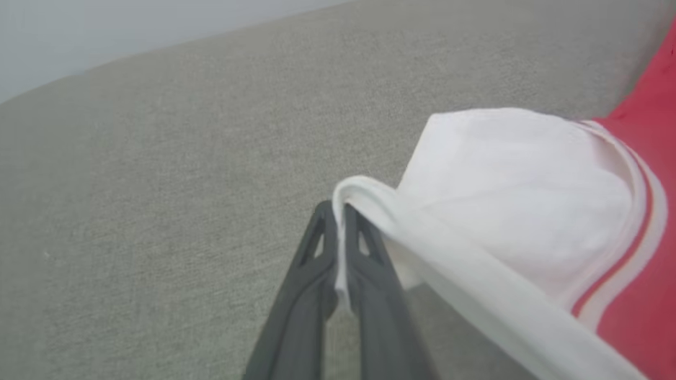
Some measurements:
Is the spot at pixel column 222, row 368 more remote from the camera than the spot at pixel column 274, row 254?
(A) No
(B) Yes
A

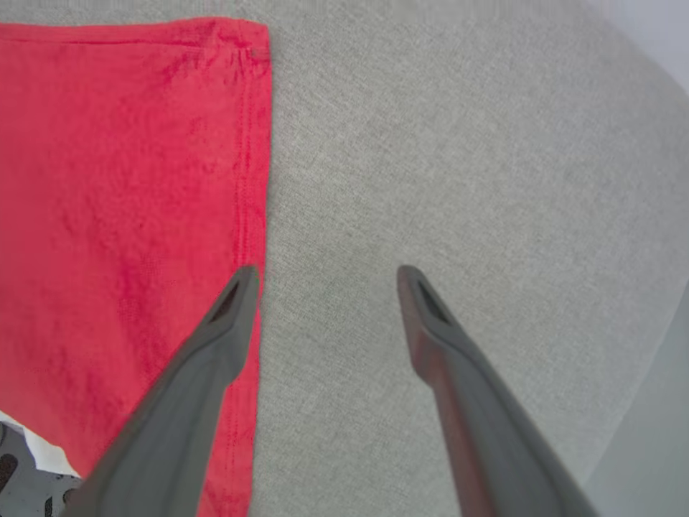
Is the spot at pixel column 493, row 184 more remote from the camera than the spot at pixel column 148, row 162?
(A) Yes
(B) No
A

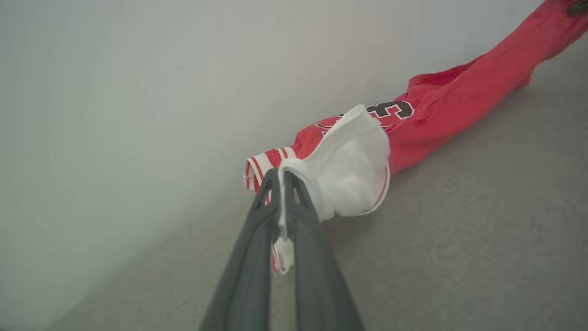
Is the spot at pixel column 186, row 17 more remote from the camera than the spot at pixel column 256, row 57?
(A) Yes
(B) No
B

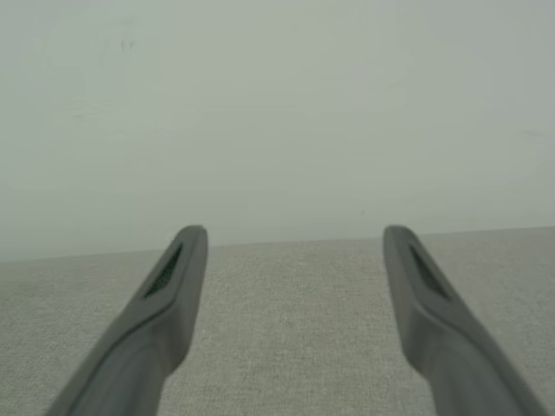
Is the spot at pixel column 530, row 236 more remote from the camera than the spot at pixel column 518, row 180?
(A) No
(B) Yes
A

